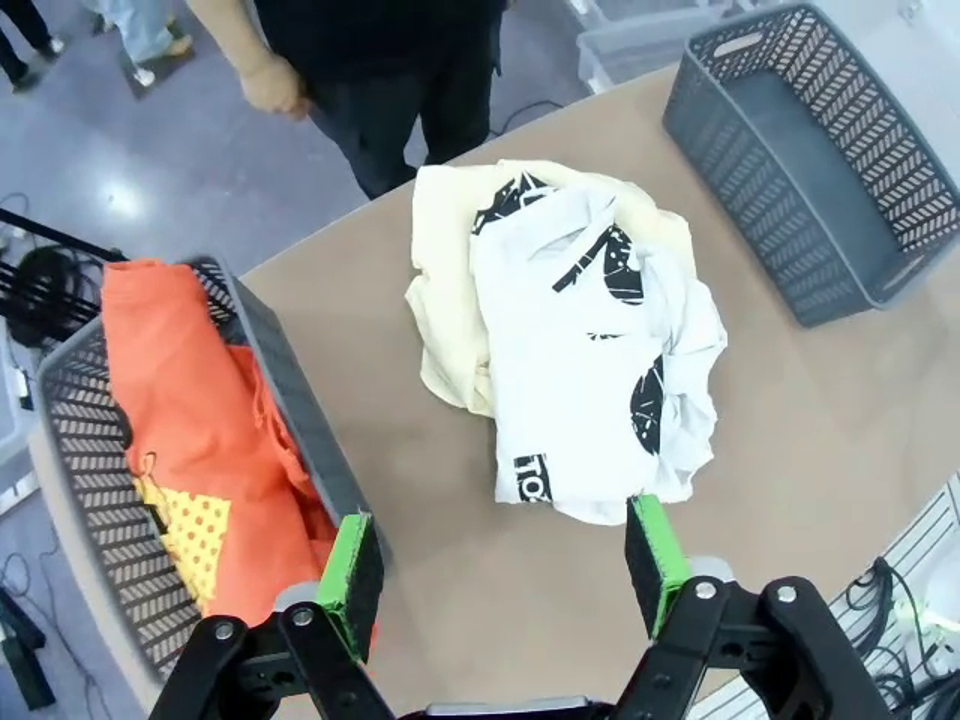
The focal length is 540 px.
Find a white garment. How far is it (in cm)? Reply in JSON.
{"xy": [585, 441], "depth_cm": 40.4}
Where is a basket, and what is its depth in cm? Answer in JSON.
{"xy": [842, 198], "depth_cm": 50.5}
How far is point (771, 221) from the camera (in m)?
0.442
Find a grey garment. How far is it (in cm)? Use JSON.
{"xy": [368, 116], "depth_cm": 76.4}
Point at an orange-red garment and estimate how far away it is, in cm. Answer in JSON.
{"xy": [212, 438], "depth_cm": 37.0}
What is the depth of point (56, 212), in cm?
150.8
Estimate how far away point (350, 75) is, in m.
0.659
